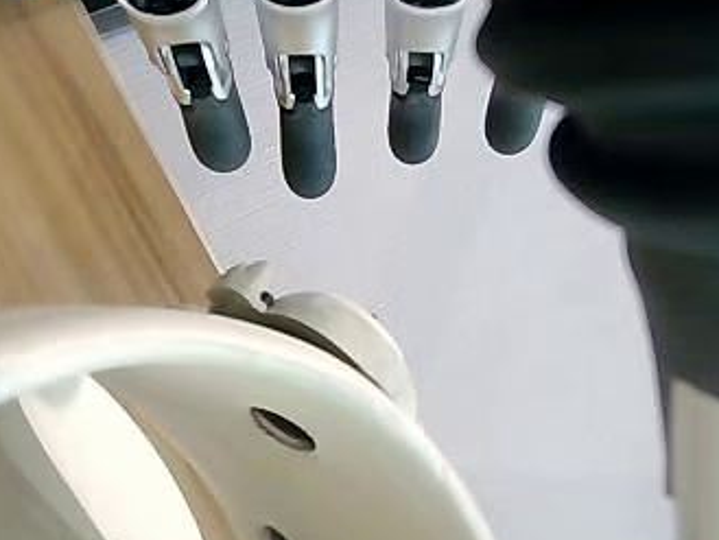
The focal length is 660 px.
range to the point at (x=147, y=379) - 102 millimetres
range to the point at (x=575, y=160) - 62 millimetres
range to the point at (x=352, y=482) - 107 millimetres
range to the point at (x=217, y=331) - 81 millimetres
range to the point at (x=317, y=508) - 116 millimetres
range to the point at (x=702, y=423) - 65 millimetres
